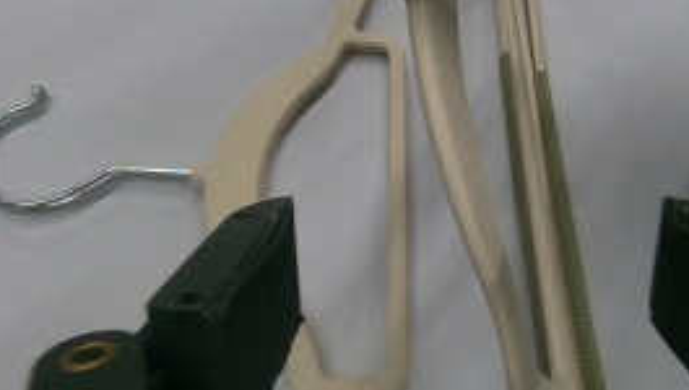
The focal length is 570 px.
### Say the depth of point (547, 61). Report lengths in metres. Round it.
Roughly 0.26 m from the viewpoint.

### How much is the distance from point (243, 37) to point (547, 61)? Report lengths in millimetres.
roughly 139 mm

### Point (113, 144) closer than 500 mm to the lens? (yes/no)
Yes.

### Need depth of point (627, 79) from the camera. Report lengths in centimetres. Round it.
25 cm.

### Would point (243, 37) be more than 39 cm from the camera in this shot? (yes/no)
No.

